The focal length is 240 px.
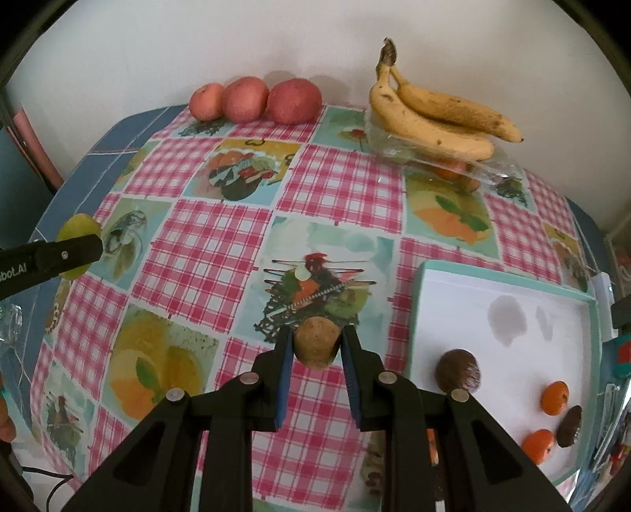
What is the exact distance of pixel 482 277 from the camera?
0.558 feet

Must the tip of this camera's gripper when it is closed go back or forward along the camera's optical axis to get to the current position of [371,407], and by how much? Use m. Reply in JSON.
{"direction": "back", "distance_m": 0.065}

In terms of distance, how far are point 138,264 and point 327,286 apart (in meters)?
0.192

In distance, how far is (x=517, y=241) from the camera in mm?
205

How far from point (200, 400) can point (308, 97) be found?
1.082 feet

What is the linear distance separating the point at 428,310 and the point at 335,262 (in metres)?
0.086

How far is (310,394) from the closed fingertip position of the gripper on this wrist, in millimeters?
58

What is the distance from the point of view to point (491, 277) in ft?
0.549

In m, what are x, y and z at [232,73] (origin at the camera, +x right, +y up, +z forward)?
(-0.144, 0.345, 0.298)

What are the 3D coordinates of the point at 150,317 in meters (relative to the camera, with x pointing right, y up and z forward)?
(-0.147, -0.042, 0.177)

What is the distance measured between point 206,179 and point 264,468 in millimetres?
285

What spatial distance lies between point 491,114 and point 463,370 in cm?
27.3

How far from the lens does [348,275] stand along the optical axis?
19.4 cm

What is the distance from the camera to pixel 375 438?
5.52 inches

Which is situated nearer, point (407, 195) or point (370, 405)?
point (370, 405)

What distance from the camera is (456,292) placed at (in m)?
0.181

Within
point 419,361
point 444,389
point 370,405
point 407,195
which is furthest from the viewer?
point 407,195

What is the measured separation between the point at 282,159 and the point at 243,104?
121mm

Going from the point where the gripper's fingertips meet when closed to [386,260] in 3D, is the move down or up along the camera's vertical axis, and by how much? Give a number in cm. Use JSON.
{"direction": "up", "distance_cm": 4.5}

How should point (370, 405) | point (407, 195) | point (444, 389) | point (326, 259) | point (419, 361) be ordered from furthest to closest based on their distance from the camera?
1. point (407, 195)
2. point (326, 259)
3. point (419, 361)
4. point (444, 389)
5. point (370, 405)

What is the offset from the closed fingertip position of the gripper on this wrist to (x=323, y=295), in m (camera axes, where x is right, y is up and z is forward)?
(0.006, 0.017, 0.059)

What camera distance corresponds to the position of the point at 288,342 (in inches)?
3.87

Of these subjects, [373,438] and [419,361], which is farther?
[419,361]

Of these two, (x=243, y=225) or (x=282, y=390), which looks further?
(x=243, y=225)

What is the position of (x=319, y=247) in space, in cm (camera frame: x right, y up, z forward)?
(0.4, 1.9, 20.4)

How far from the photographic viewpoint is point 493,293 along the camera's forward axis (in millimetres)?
179

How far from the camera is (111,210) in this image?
235mm
